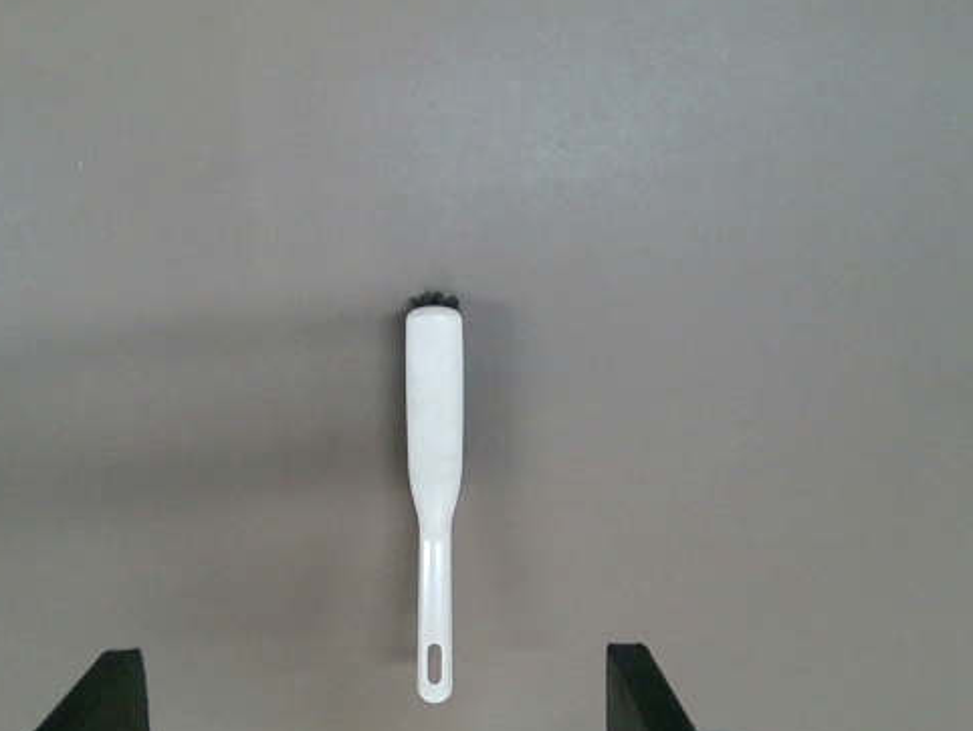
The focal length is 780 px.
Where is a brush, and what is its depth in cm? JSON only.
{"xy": [433, 431], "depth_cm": 54.0}
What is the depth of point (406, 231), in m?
0.56
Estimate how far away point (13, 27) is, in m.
0.53
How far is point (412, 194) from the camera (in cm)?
55.3
